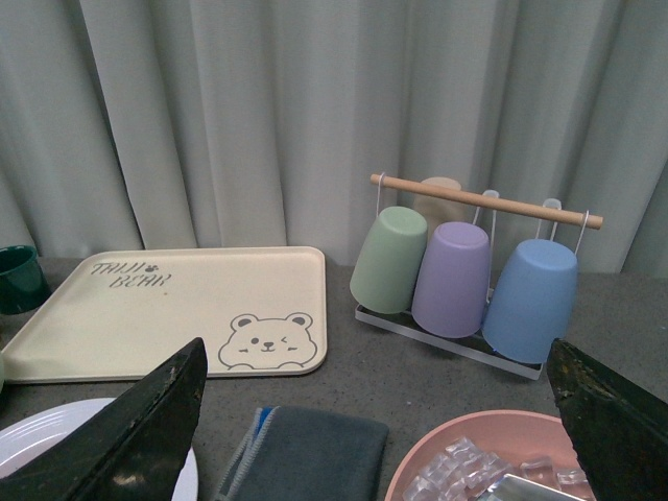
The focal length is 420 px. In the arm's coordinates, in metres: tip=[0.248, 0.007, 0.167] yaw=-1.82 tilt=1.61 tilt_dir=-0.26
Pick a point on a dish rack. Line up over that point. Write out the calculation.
Dish rack: pixel (472, 347)
Spot straight below the gripper: below the picture
Offset right in the picture ~ 0.144 m
Offset up in the picture ~ 0.297 m
Picture right, in the arm's axes = (cos(yaw), sin(yaw)) = (cos(-1.82), sin(-1.82)) = (-0.247, -0.969)
Picture up, in the arm's axes = (-sin(yaw), cos(yaw)) = (0.969, -0.247)
Move = offset right * picture right + offset up * picture up = 0.144 * (-0.247, -0.969) + 0.297 * (0.969, -0.247) = (0.252, -0.213) m
Target = tip + move = (0.248, 0.007) + (0.252, -0.213) = (0.500, -0.206) m
Length of the move = sqrt(0.252**2 + (-0.213)**2) = 0.330 m
Lined up already (within 0.02 m)? 0.330 >= 0.02, so no
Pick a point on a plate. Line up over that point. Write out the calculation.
Plate: pixel (33, 435)
Spot straight below the gripper: below the picture
Offset right in the picture ~ -0.300 m
Offset up in the picture ~ 0.188 m
Picture right, in the arm's axes = (cos(yaw), sin(yaw)) = (cos(-1.82), sin(-1.82)) = (-0.247, -0.969)
Picture up, in the arm's axes = (-sin(yaw), cos(yaw)) = (0.969, -0.247)
Move = offset right * picture right + offset up * picture up = -0.300 * (-0.247, -0.969) + 0.188 * (0.969, -0.247) = (0.256, 0.244) m
Target = tip + move = (0.248, 0.007) + (0.256, 0.244) = (0.504, 0.251) m
Length of the move = sqrt(0.256**2 + 0.244**2) = 0.354 m
Lined up already (within 0.02 m)? 0.354 >= 0.02, so no
